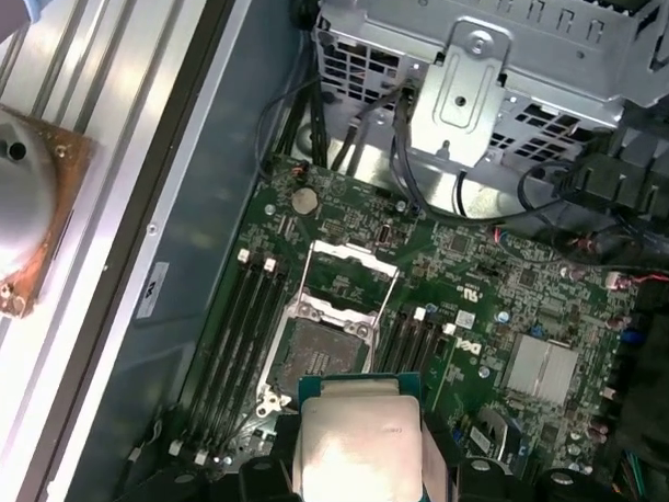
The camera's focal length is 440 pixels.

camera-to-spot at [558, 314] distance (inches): 13
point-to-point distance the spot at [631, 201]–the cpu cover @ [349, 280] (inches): 7
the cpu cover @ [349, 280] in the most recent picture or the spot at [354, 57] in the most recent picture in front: spot at [354, 57] in the most recent picture
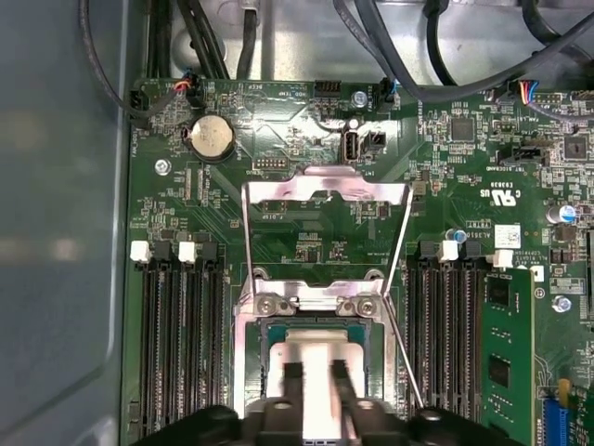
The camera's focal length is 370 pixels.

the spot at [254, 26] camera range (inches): 8
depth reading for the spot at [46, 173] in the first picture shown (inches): 13
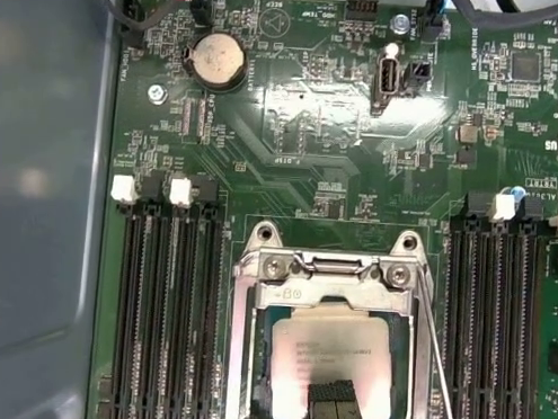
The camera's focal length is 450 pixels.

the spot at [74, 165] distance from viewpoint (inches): 6
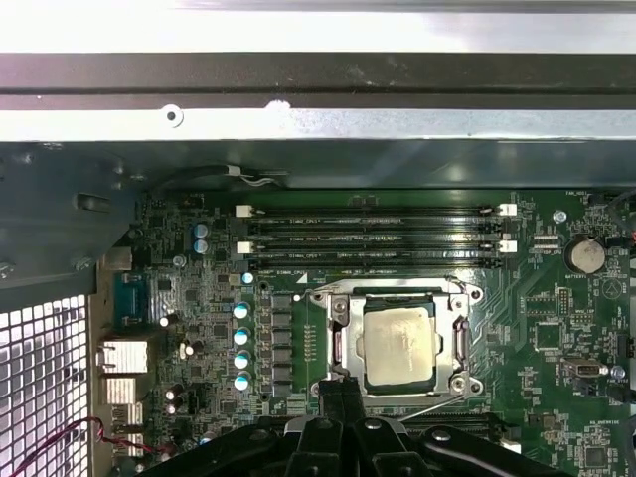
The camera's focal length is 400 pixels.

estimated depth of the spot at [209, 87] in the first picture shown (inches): 7
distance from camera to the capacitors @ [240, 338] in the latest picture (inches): 9
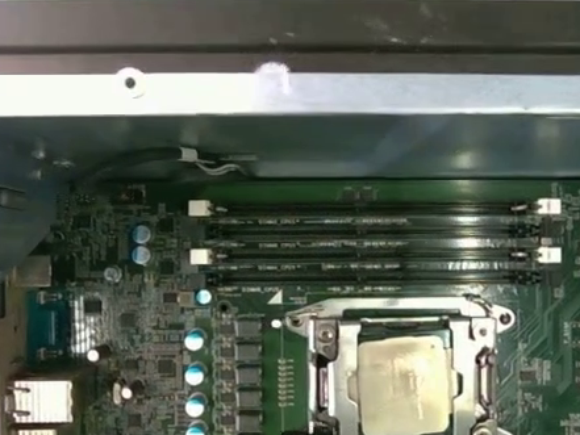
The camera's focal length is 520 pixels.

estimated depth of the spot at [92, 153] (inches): 7
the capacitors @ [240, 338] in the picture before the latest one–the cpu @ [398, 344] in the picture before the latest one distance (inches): 4
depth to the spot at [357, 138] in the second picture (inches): 7
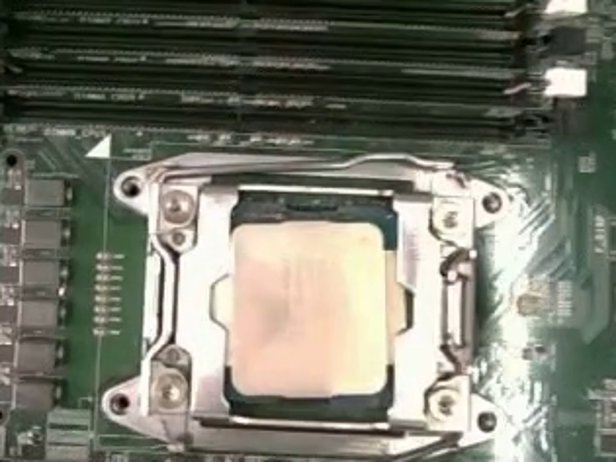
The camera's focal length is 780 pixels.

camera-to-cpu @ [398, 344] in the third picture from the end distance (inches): 9
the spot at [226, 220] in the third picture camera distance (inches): 7
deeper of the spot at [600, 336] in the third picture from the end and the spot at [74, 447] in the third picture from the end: spot at [600, 336] in the third picture from the end
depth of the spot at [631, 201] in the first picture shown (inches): 10
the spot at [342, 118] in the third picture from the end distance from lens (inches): 3
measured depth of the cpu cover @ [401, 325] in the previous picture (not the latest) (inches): 9
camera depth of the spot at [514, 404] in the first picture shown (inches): 13
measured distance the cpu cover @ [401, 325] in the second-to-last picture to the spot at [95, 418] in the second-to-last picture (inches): 6
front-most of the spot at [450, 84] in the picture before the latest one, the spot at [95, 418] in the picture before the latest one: spot at [450, 84] in the picture before the latest one
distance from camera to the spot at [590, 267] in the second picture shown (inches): 7
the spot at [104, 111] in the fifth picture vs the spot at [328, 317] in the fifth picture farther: spot at [328, 317] in the fifth picture
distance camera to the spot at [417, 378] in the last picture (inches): 8
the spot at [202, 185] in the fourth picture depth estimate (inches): 9
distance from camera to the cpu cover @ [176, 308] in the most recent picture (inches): 8
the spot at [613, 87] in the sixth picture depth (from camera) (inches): 8
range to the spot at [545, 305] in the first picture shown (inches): 13
